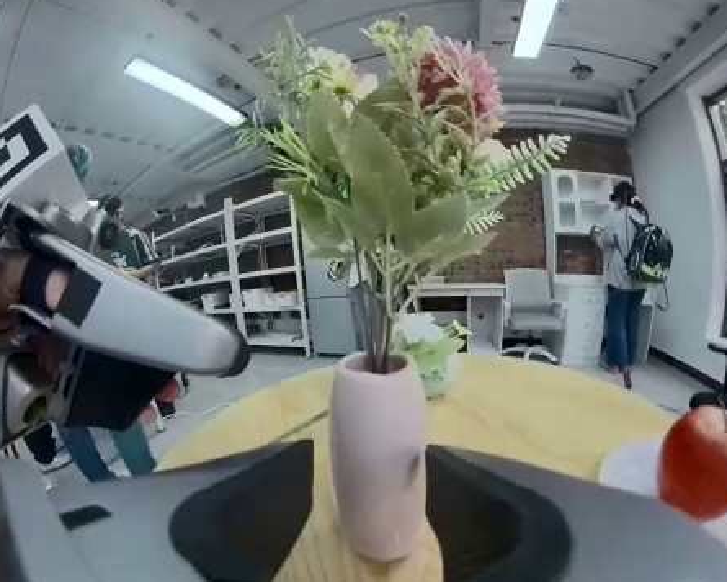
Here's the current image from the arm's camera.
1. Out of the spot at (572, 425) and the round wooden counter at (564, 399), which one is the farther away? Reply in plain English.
That's the round wooden counter at (564, 399).
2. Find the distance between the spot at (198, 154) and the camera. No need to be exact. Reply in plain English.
Maybe 2.7 metres.
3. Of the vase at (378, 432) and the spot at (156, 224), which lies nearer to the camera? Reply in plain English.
the vase at (378, 432)
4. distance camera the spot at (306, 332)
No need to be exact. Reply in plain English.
Its depth is about 2.6 metres.
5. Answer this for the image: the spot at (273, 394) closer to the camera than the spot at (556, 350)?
Yes
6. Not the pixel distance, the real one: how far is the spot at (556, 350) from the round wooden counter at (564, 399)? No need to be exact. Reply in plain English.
Around 2.2 metres, point to point.
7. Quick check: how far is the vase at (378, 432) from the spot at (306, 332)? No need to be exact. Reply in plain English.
Just about 2.7 metres.
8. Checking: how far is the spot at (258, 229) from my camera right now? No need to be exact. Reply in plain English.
Close to 3.3 metres.
